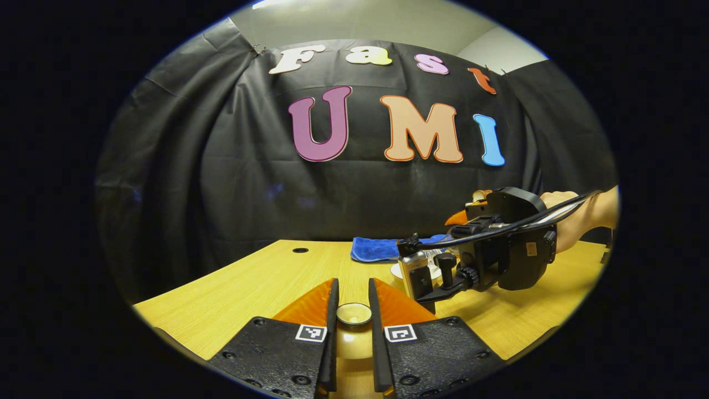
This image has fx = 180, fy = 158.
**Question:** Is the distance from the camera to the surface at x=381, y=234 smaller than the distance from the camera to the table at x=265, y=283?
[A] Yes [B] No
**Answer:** B

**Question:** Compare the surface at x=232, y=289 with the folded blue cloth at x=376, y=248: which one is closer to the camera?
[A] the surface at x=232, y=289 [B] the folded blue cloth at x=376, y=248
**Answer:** A

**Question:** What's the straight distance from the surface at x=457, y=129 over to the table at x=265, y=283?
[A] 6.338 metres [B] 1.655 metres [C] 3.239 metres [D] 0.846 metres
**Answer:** D

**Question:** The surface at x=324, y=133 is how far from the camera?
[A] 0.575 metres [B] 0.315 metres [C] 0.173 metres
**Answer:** A

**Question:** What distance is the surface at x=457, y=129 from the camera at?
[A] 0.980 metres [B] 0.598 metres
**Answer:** B

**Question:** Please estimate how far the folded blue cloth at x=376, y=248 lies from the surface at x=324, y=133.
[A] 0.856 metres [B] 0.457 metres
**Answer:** B

